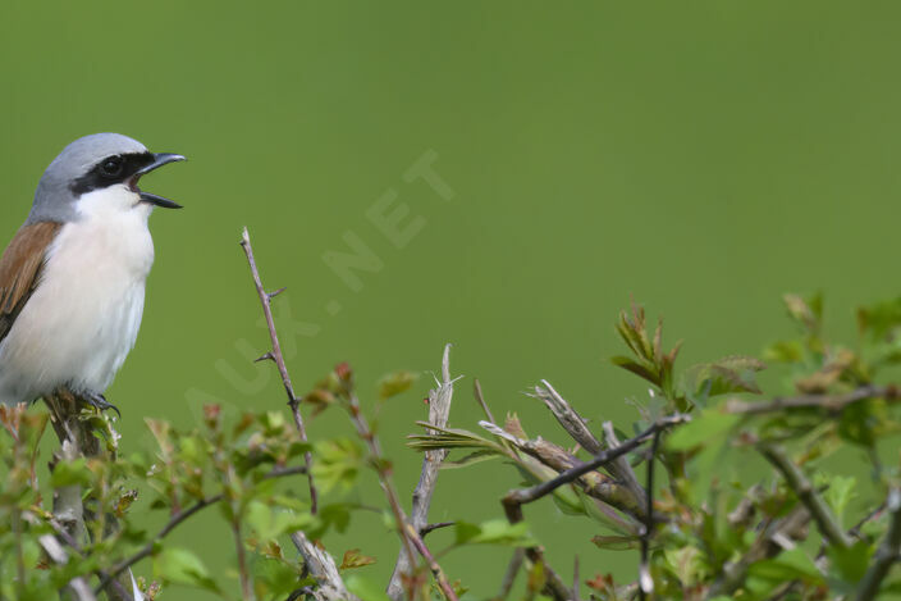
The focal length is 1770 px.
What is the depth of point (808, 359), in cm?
50.7
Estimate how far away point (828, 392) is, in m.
0.502
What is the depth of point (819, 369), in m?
0.506
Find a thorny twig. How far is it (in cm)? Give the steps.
Pixel: (282, 368)
Edges: (245, 228), (318, 510)
Apparent size = √((318 − 245)² + (510 − 228)²) = 291 px
True size ≈ 11.2 cm
Depth = focal length × true size ÷ apparent size = 1770 × 11.2 ÷ 291 = 68.1 cm
